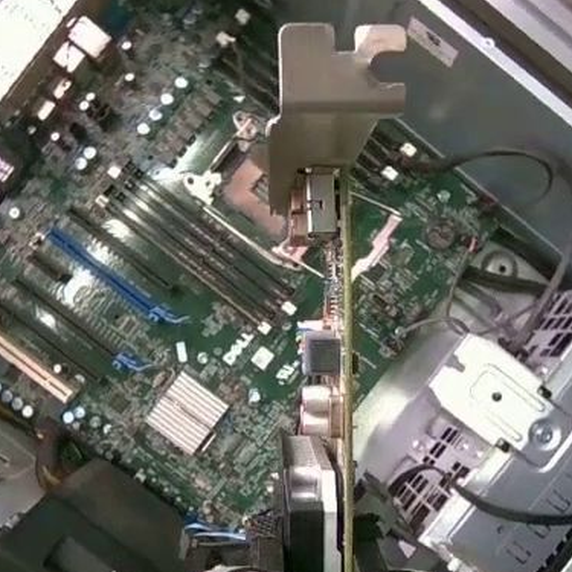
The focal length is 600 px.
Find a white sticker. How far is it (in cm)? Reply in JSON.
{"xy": [420, 31], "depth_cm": 31.3}
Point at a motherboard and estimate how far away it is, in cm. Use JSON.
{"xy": [134, 304], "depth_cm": 41.5}
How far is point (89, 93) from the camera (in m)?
0.41
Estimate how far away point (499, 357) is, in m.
0.35
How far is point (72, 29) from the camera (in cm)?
38.7
